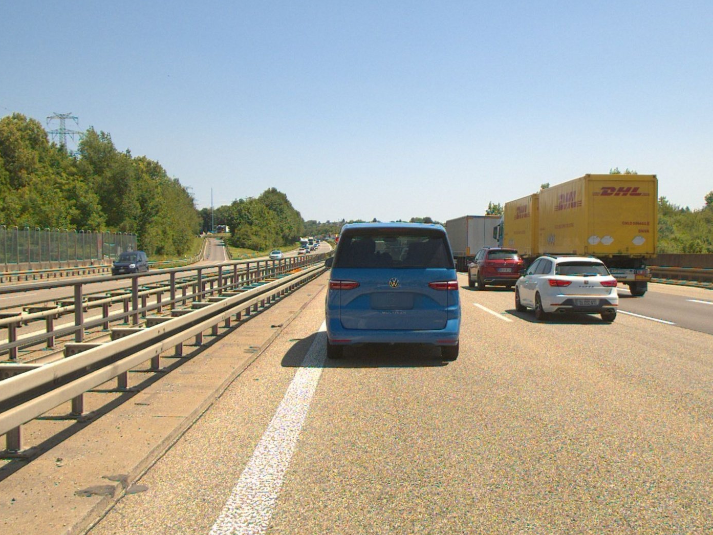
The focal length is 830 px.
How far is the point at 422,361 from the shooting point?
1141 centimetres

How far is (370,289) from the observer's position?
427 inches

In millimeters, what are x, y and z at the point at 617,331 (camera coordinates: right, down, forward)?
(4982, 1165, 15650)

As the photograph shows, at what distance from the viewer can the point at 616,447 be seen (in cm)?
648

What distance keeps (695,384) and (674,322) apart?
348 inches

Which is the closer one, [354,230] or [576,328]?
[354,230]

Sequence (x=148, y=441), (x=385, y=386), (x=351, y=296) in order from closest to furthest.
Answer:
(x=148, y=441)
(x=385, y=386)
(x=351, y=296)

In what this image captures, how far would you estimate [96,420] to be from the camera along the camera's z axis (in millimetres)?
7045

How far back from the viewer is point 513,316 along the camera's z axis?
61.9 ft

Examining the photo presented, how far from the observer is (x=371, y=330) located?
10.8 metres

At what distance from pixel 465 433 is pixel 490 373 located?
11.3ft

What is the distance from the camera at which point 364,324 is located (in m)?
10.9

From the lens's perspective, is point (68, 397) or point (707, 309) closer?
point (68, 397)

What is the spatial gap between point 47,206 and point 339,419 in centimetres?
7336

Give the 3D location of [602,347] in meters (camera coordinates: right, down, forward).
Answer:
(3.94, 1.21, 13.10)

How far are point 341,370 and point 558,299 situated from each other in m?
8.41

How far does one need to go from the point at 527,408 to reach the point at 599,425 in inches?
37.5

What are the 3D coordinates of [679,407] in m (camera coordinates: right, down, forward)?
(3.19, 1.32, 8.07)

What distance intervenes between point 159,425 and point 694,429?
4.55 metres

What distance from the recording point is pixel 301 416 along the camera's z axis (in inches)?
302

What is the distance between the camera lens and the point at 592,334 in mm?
15131

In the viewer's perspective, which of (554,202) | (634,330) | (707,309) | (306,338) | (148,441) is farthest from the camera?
(554,202)

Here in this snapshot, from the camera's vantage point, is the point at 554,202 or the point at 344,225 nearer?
the point at 344,225
